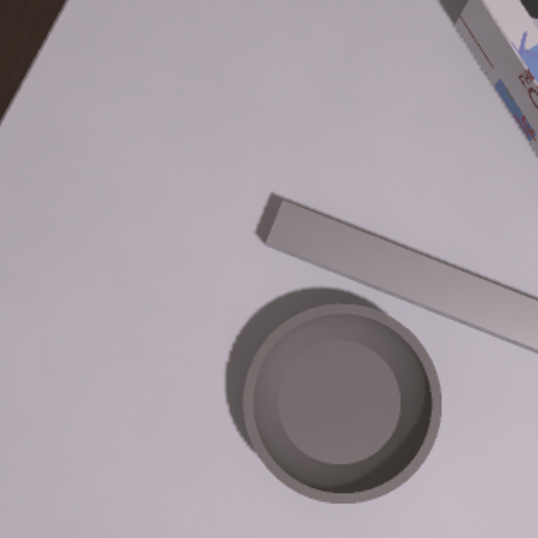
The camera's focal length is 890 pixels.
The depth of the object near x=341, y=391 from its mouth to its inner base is 0.017m.
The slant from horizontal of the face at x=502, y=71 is 90 degrees.
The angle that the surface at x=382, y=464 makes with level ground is 50 degrees.
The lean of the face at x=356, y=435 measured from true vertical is 90 degrees.
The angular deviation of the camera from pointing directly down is 7 degrees.
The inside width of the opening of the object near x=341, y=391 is 0.082m.
